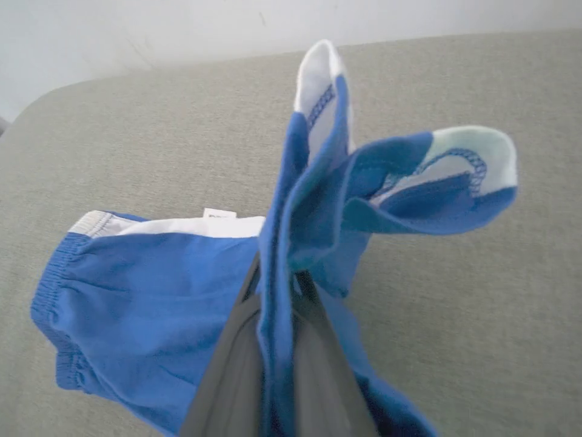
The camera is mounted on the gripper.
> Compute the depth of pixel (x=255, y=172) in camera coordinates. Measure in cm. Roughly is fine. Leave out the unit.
27
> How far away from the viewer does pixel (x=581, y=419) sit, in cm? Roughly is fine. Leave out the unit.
14
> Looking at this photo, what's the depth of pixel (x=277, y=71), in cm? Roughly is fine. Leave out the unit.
35
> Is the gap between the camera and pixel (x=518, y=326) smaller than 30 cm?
Yep.
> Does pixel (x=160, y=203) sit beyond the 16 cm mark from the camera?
Yep.
